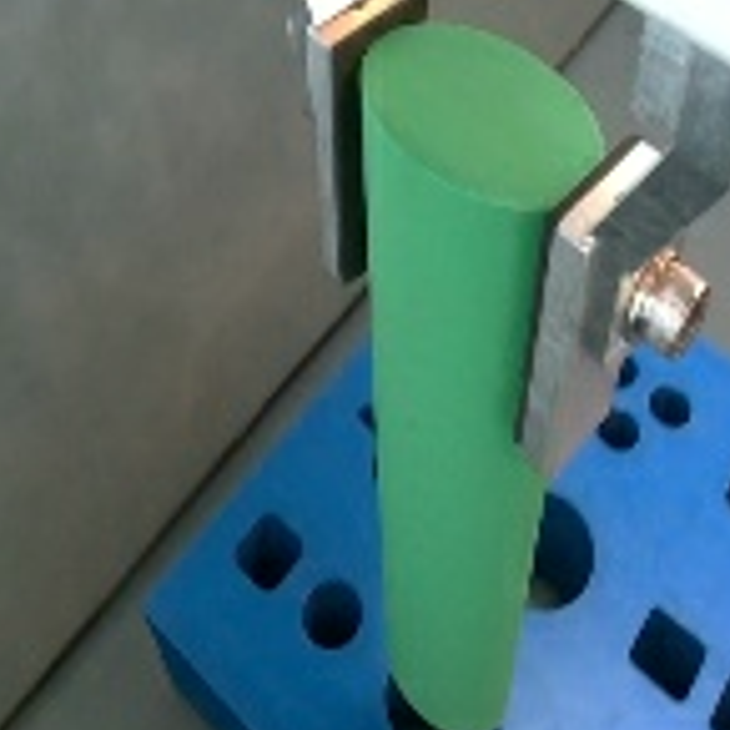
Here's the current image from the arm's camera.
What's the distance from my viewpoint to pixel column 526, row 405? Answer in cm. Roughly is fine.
14
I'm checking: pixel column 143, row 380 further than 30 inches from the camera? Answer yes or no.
no
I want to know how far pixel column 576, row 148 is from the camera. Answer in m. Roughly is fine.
0.13
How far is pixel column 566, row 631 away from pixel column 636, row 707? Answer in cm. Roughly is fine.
3
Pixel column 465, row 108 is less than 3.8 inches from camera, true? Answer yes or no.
no
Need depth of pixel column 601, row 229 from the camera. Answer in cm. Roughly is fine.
11
